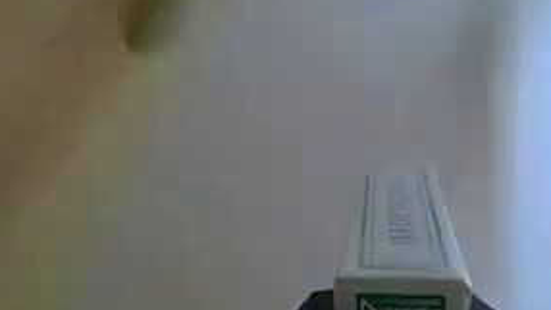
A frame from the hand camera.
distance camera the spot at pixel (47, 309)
~20.0 centimeters

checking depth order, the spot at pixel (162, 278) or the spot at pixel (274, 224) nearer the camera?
The spot at pixel (162, 278)

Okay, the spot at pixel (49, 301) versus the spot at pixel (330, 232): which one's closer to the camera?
The spot at pixel (49, 301)

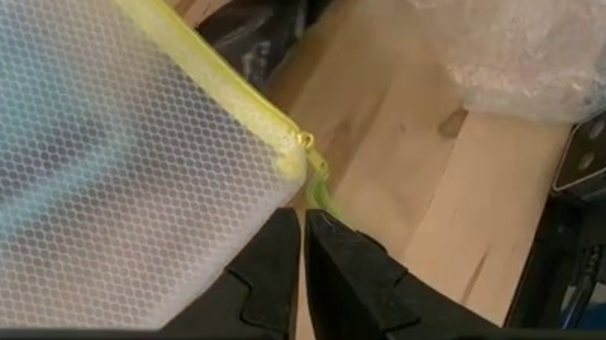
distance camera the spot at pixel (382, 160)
~27.7 centimeters

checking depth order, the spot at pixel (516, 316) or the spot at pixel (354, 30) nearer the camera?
The spot at pixel (516, 316)

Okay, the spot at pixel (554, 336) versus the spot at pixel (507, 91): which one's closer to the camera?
The spot at pixel (554, 336)

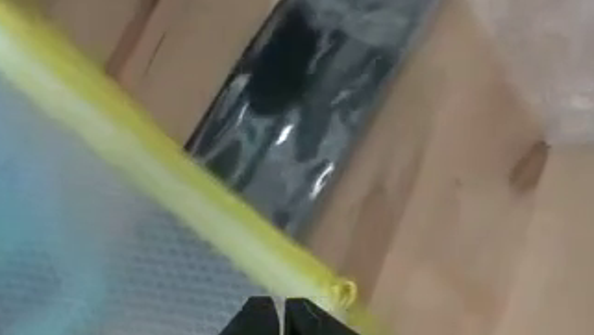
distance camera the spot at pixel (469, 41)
~27.4 centimeters

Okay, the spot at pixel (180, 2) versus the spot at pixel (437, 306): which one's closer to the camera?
The spot at pixel (437, 306)

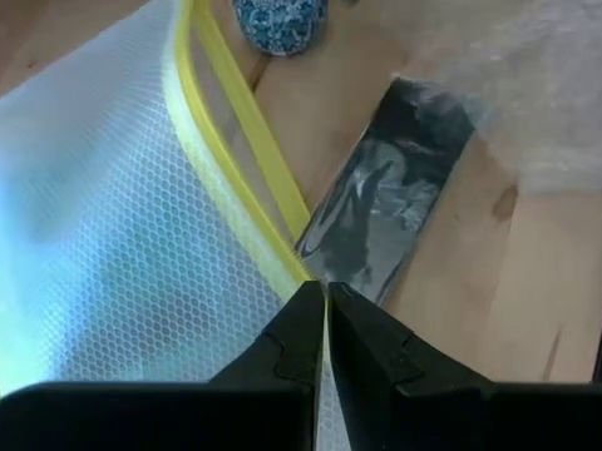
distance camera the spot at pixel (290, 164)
~27.0 centimeters

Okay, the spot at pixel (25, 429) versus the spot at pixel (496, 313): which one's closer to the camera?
The spot at pixel (25, 429)

